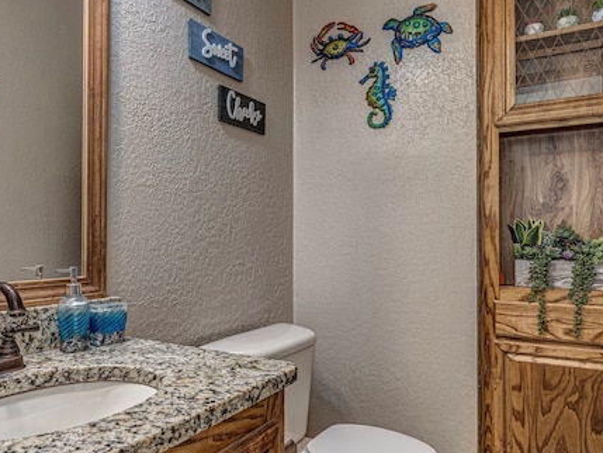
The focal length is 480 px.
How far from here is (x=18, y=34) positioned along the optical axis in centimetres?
103

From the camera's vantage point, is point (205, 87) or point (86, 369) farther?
point (205, 87)

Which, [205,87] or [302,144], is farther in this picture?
[302,144]

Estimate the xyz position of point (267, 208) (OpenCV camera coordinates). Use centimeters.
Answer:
(-14, -7, 191)

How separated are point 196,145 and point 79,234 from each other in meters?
0.50

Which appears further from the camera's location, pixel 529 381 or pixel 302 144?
pixel 302 144

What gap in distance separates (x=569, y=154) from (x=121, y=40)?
5.19ft

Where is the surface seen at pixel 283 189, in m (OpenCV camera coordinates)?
(-0.08, -0.16, 2.03)

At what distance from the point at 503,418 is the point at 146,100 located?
5.22 ft

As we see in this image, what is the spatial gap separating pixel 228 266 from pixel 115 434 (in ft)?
3.54

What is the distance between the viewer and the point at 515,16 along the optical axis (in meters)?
1.78

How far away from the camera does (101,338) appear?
1.04 m

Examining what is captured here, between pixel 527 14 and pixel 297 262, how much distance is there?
4.17ft

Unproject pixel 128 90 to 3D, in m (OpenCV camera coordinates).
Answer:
(-0.46, -0.36, 1.27)

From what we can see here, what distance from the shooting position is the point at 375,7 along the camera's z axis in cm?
199

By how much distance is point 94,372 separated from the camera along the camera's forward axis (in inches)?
35.3

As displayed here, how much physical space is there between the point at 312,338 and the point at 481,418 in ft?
2.22

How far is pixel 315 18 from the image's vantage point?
211 cm

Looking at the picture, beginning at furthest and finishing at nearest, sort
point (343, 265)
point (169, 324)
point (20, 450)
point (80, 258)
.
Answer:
point (343, 265) → point (169, 324) → point (80, 258) → point (20, 450)

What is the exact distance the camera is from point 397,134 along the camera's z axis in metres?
1.93

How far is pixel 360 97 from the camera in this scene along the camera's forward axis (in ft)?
6.56

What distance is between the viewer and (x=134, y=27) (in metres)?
1.29

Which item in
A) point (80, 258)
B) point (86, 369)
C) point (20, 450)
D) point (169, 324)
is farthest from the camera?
point (169, 324)
